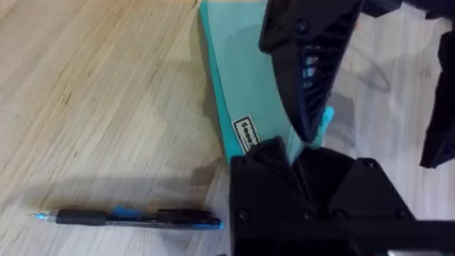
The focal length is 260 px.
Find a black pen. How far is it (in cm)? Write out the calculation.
Location: (187, 219)
Edges: (33, 216), (219, 220)
Size in the image = √((219 − 33)² + (220 − 216)²) = 186 px
Real size ≈ 14.5 cm
Depth = focal length × real size ÷ size in the image = 260 × 14.5 ÷ 186 = 20.3 cm
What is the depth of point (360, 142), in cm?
31.1
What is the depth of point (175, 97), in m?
0.261
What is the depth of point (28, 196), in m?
0.200
